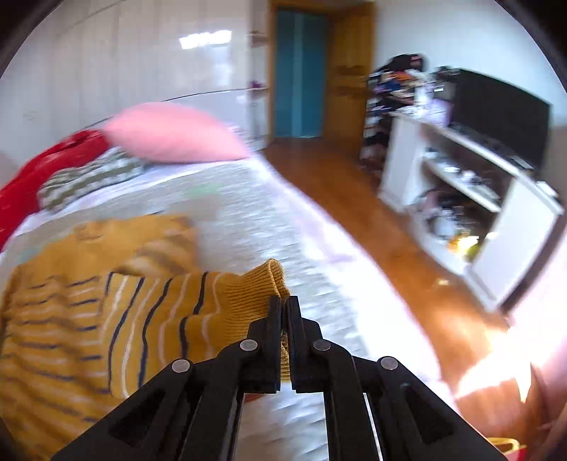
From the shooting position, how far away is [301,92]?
247.3cm

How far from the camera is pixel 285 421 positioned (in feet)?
0.448

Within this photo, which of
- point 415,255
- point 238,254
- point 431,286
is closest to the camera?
point 238,254

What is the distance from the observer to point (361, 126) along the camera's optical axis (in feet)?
6.605

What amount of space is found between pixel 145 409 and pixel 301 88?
128.30 inches

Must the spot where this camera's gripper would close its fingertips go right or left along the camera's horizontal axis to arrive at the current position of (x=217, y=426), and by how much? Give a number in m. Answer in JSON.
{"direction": "left", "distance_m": 0.017}

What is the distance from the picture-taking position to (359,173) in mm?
1947

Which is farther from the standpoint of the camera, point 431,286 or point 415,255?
point 415,255

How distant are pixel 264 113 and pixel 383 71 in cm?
150.8

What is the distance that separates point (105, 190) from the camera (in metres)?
0.481

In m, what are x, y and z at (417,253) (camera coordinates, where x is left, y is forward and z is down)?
(-0.827, 1.118, 0.051)

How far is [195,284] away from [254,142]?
2.453 meters

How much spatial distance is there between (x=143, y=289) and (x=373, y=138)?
2.161m

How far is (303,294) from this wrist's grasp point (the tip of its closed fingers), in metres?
0.112

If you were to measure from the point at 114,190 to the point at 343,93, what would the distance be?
2.644 m

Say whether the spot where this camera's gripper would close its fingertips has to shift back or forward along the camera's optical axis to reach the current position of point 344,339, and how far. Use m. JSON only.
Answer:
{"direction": "forward", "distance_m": 0.071}

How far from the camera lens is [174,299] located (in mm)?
199

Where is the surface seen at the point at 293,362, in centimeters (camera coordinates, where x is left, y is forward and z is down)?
(-0.5, 7.2, 4.4)

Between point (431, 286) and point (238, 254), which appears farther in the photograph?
point (431, 286)

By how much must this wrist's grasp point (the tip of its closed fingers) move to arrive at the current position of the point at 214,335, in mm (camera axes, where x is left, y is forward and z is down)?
(54, 34, 39)

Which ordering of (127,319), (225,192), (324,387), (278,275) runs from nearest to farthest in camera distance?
(324,387) → (278,275) → (127,319) → (225,192)

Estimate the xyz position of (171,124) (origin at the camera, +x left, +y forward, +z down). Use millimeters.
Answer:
(265, 426, -294)

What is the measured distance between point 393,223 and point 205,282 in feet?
4.676

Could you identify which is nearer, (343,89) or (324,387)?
(324,387)

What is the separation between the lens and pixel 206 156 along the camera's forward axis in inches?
21.56

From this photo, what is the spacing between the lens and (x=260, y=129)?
7.854 ft

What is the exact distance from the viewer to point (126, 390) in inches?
4.92
